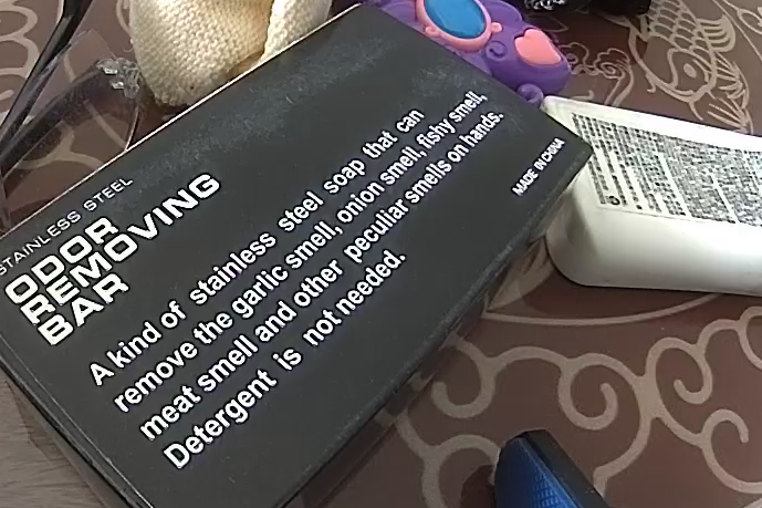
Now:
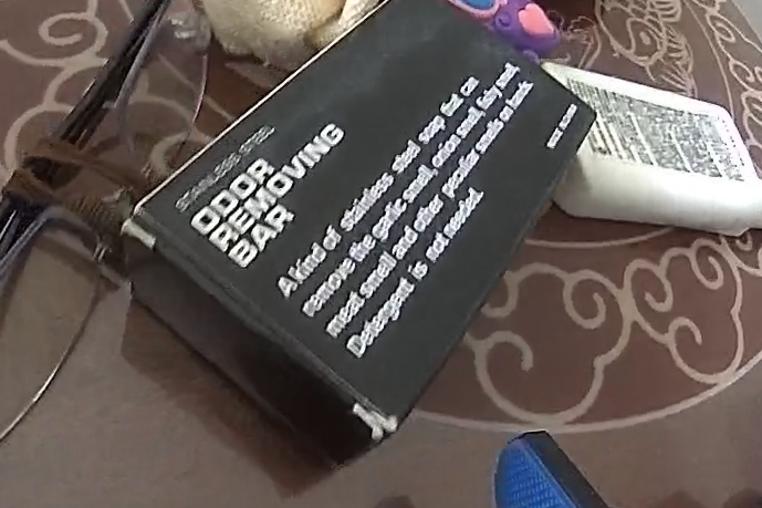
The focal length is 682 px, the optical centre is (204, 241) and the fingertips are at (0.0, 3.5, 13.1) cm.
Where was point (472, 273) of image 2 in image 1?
[373, 363]
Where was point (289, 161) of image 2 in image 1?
[140, 218]
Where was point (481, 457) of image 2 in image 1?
out of view
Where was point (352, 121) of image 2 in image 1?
[235, 169]
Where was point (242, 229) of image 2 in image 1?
[61, 301]
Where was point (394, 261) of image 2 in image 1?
[256, 344]
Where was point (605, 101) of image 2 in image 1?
[624, 139]
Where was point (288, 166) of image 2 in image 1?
[137, 225]
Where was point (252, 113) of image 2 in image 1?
[112, 163]
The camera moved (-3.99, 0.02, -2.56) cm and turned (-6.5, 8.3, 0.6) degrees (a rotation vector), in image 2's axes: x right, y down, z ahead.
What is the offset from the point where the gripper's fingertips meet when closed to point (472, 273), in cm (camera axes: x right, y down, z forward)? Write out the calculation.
In image 1: (373, 363)
Lens distortion: small
Without the rotation = (373, 363) rotated by (6.5, -8.3, -0.6) degrees = (270, 281)
Parallax in x = 270 - 472 = -202 px
Pixels from centre = 270 - 204 = 66 px
Depth = (focal length * move right - pixels from centre * move ahead) / parallax = (682 * (-3.99) - 66 * (-2.56)) / (-202) = (-2721.18 - (-168.96)) / (-202) = -2552.22 / (-202) = 12.6 cm
Right of the camera ≈ 5.2 cm
Down from the camera ≈ 0.6 cm
Offset = (right, down, depth) - fingertips = (5.2, 0.6, 12.6) - (0.0, 3.5, 13.1) = (5.2, -2.9, -0.5) cm
If I closed now, would that point be between the fingertips? no
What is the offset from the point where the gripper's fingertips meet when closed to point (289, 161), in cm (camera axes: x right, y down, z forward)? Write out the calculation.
In image 1: (140, 218)
Lens distortion: small
Without the rotation = (140, 218) rotated by (6.5, -8.3, -0.6) degrees = (36, 139)
Parallax in x = 36 - 289 = -253 px
Pixels from centre = 36 - 204 = -168 px
Depth = (focal length * move right - pixels from centre * move ahead) / parallax = (682 * (-3.99) - (-168) * (-2.56)) / (-253) = (-2721.18 - 430.08) / (-253) = -3151.26 / (-253) = 12.5 cm
Right of the camera = (x - centre x) * depth / focal length = (289 - 204) * 12.5 / 682 = 1.6 cm
Down from the camera = (y - centre y) * depth / focal length = (161 - 241) * 12.5 / 682 = -1.5 cm
Offset = (right, down, depth) - fingertips = (1.6, -1.5, 12.5) - (0.0, 3.5, 13.1) = (1.6, -5.0, -0.6) cm
If I closed now, would that point be between the fingertips? no
